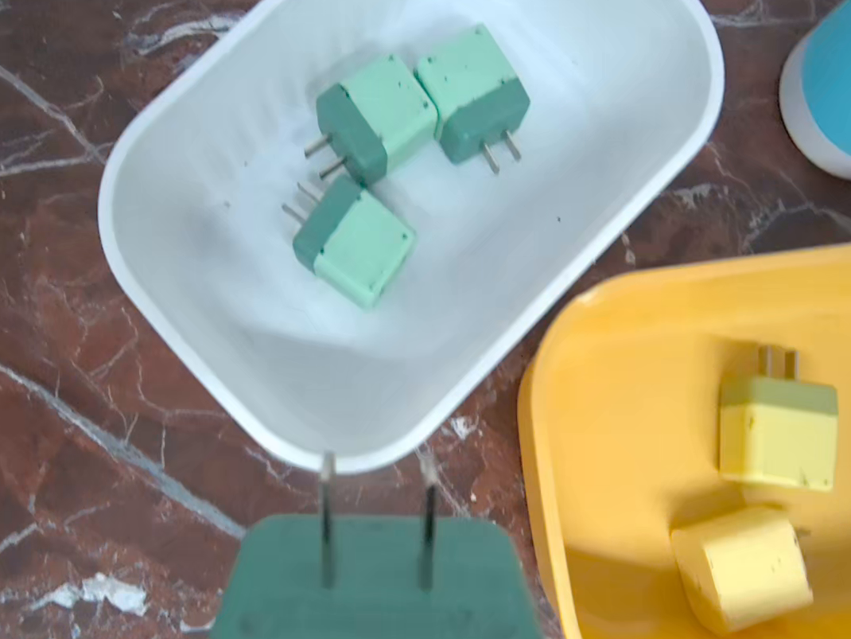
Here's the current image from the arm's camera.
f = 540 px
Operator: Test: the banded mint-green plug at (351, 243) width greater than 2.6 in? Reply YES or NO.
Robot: NO
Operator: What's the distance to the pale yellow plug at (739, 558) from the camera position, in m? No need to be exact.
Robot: About 0.23 m
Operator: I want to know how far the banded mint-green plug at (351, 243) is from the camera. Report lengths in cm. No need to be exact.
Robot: About 24 cm
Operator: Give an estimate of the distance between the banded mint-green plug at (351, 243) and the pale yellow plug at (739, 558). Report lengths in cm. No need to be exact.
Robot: About 21 cm
